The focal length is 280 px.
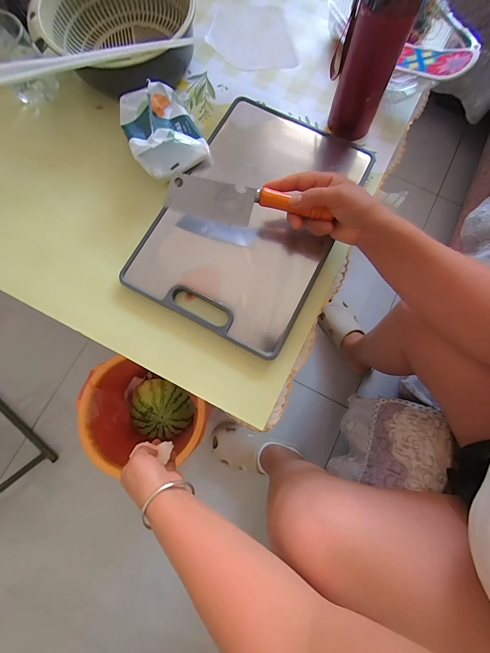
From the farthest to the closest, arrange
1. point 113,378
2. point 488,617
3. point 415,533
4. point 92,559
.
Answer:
point 92,559 → point 113,378 → point 415,533 → point 488,617

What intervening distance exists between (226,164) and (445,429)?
0.579 metres

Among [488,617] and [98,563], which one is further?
[98,563]

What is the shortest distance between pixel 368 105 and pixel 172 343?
432 mm

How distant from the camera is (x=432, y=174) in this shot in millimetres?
956

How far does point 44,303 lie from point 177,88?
40.8 centimetres

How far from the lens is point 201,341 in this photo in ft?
1.287

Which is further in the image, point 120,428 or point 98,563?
point 98,563

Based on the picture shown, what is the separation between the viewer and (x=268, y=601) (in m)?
0.276

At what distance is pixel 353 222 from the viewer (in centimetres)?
30.9

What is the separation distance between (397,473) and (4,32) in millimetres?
926

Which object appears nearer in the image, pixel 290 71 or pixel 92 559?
pixel 290 71

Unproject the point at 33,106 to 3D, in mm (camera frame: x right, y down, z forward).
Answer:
(-335, -357, 450)

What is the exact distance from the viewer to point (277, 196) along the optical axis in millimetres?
333

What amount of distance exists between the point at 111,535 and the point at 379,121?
1333mm

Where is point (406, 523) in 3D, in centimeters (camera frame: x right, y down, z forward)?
(20.2, 23.9, 35.5)

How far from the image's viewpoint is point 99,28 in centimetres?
46.6

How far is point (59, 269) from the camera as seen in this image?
39.4cm

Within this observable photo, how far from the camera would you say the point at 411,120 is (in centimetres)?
41.6

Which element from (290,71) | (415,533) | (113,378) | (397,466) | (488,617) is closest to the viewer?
(488,617)

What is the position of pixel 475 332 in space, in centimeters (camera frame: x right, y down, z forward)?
(27.0, 0.5, 30.9)

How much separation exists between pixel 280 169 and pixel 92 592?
1188mm

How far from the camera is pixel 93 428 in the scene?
62.8 centimetres
